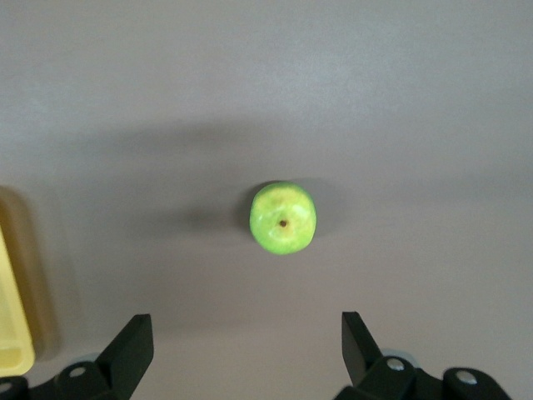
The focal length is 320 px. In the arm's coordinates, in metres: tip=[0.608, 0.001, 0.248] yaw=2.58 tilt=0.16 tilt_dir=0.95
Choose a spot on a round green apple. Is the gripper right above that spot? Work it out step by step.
Round green apple: at (281, 212)
Spot straight below the gripper: (258, 209)
Offset right in the image ≈ 0.025 m
Offset up in the image ≈ -0.002 m
Image right, in the arm's axes = (cos(yaw), sin(yaw)) = (cos(2.58), sin(2.58)) = (-0.846, 0.533)
Image up, in the arm's axes = (-sin(yaw), cos(yaw)) = (-0.533, -0.846)
Move = offset right × image right + offset up × image up = 0.025 × (-0.846, 0.533) + (-0.002) × (-0.533, -0.846) = (-0.020, 0.015) m
Goal = tip + move = (0.608, 0.001) + (-0.020, 0.015) = (0.588, 0.016) m
Distance to move = √((-0.020)² + 0.015²) = 0.025 m
Lined up (within 0.02 m)? 0.025 ≥ 0.02, so no
